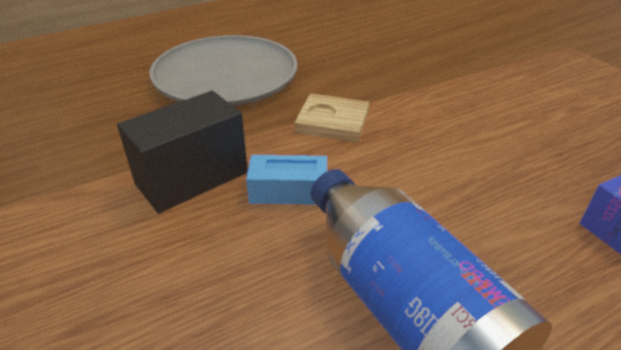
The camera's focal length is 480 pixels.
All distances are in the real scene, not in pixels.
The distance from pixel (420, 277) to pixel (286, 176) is 15 centimetres.
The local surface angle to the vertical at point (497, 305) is 87°.
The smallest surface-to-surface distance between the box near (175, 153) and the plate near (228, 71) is 6 centimetres.
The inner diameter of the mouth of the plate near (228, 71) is 15 centimetres.
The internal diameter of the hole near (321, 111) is 3 centimetres.
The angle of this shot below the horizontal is 39°.
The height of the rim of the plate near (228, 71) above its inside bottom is 1 centimetre.
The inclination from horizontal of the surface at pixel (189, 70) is 0°.
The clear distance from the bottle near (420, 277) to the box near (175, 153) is 8 centimetres.
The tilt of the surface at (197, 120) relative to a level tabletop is 0°.
